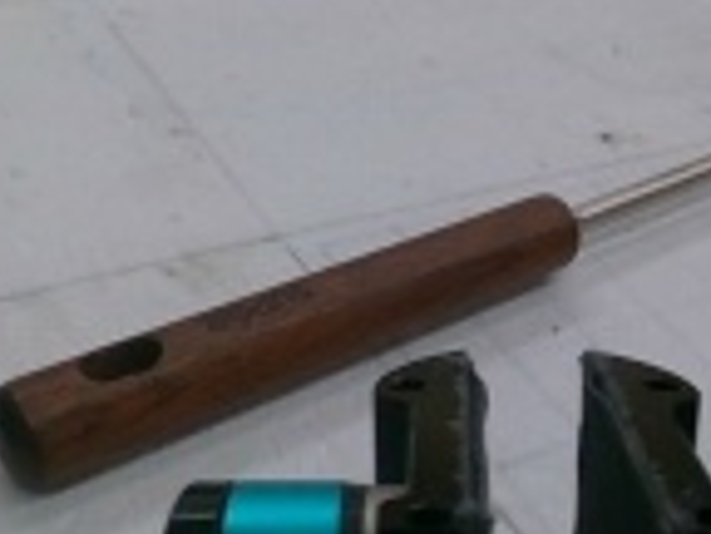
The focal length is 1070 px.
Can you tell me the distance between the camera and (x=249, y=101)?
0.934ft

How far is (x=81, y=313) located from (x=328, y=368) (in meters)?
0.050

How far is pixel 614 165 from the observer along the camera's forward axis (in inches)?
11.10

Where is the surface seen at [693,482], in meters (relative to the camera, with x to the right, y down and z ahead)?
(0.026, 0.016, 0.079)

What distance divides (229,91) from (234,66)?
0.52 inches

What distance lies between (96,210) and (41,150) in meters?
0.027

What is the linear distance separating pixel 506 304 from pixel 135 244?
0.259ft

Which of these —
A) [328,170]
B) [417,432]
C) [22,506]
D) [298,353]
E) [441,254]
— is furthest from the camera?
[328,170]

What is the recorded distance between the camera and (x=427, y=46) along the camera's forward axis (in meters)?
0.323

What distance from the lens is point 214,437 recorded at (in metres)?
0.187

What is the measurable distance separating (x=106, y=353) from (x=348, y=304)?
0.149ft

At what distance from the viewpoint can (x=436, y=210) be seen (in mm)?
254

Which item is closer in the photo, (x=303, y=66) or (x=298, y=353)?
(x=298, y=353)

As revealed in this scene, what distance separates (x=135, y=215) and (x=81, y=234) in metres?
0.013

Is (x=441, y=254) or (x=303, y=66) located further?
(x=303, y=66)

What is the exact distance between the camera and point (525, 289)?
0.232 metres

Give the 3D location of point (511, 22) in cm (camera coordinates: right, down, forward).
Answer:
(5.0, -7.6, 34.7)

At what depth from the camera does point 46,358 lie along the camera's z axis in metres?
0.198

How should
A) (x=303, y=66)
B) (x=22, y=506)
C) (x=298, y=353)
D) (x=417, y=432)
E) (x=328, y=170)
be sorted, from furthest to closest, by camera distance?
(x=303, y=66) > (x=328, y=170) > (x=298, y=353) > (x=22, y=506) > (x=417, y=432)

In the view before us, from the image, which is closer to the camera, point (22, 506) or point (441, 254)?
point (22, 506)

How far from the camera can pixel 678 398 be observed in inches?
3.72

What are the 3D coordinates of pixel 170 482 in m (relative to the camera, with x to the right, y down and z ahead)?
(-0.031, 0.036, 0.177)

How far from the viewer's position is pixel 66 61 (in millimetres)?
290
